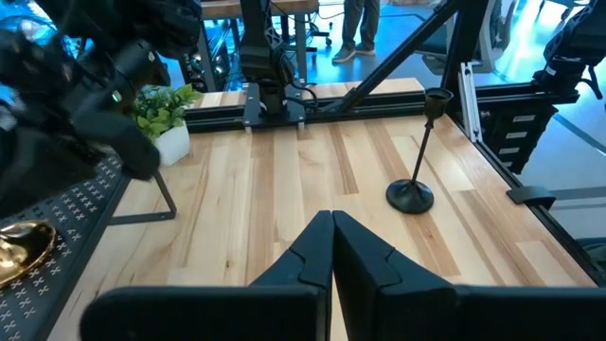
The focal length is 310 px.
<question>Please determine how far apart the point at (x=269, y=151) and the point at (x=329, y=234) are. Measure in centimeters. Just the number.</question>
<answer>51.1</answer>
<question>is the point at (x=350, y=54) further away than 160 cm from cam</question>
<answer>yes</answer>
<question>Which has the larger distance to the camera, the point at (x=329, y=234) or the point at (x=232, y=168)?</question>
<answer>point at (x=232, y=168)</answer>
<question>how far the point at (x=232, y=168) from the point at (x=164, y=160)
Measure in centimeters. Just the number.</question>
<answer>12.4</answer>
